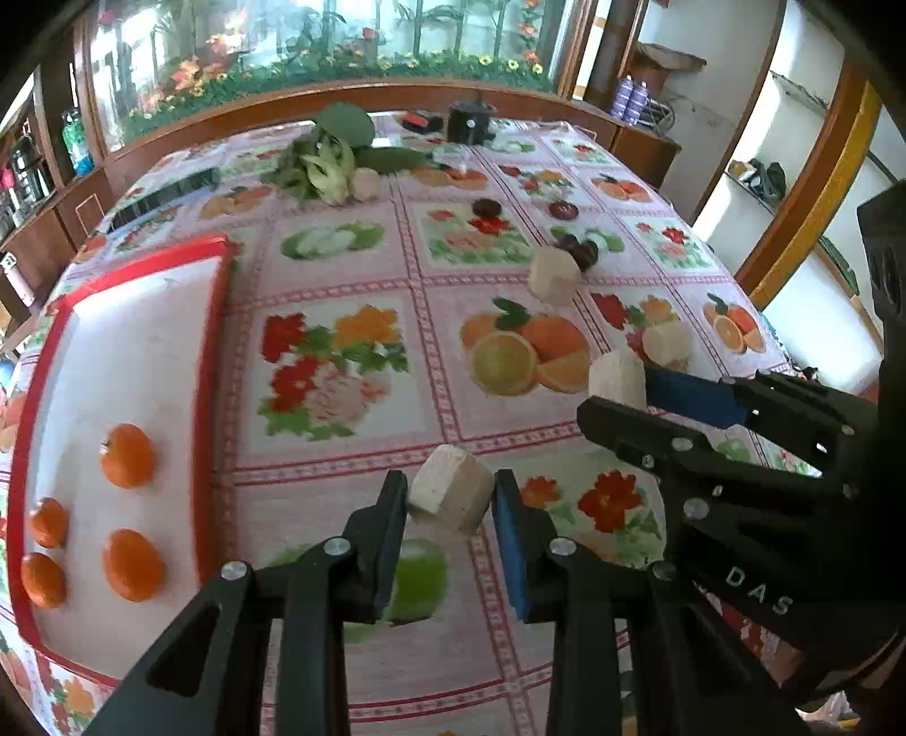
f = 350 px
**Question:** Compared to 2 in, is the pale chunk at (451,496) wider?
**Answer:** no

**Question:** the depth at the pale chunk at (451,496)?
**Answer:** Around 4.0 in.

